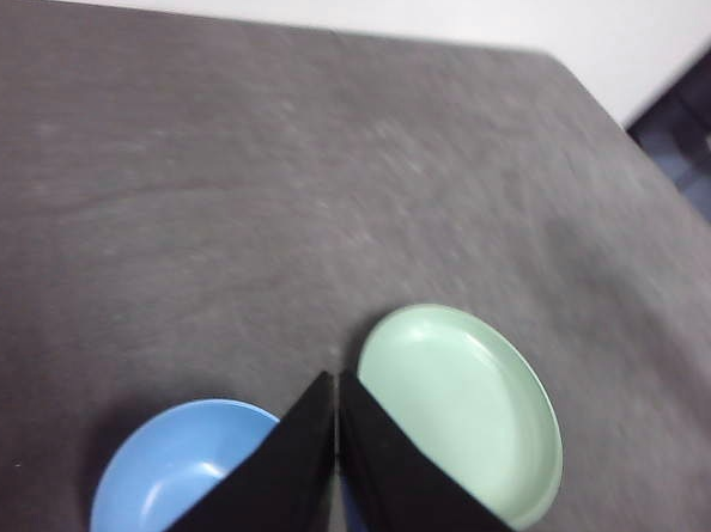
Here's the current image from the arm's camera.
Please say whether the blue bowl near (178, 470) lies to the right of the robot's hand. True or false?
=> False
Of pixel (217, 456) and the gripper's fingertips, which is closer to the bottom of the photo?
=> Pixel (217, 456)
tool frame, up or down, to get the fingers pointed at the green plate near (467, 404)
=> Down
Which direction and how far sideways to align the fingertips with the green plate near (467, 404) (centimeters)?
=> Right by 11.9 centimetres
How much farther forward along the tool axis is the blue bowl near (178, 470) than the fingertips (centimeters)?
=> 18.7 centimetres
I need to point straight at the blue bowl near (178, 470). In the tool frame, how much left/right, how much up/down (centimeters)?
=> Left by 10.7 centimetres, then down by 19.1 centimetres
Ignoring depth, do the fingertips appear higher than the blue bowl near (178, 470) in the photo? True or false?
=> True
